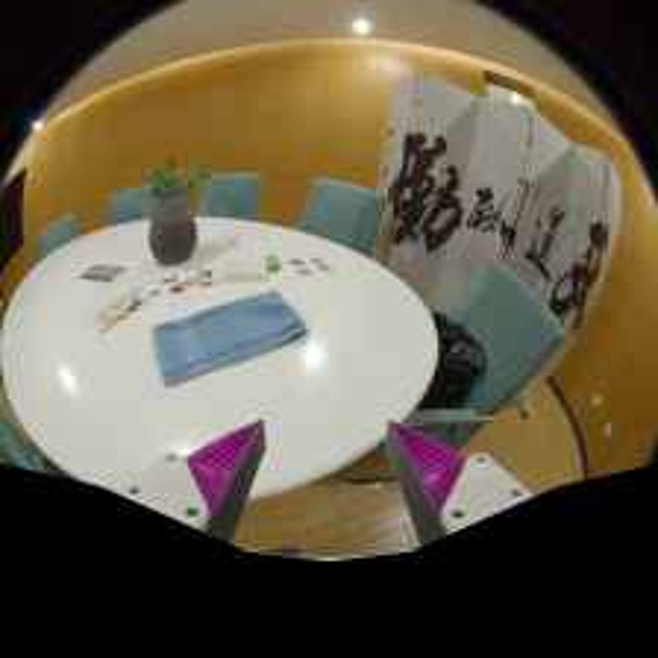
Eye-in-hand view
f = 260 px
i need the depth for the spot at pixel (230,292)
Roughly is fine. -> The image puts the spot at pixel (230,292) at a depth of 28 inches.
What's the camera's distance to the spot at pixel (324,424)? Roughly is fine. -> From the look of it, the spot at pixel (324,424) is 18 inches from the camera.
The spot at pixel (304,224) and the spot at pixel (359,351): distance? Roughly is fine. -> The spot at pixel (304,224) and the spot at pixel (359,351) sit about 47 inches from each other.
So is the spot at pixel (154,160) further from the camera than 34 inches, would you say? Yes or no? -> yes
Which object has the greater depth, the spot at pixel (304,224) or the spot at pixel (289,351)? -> In this photo, of the spot at pixel (304,224) and the spot at pixel (289,351), the more distant one is the spot at pixel (304,224).
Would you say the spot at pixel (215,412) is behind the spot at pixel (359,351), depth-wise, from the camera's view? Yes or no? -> no
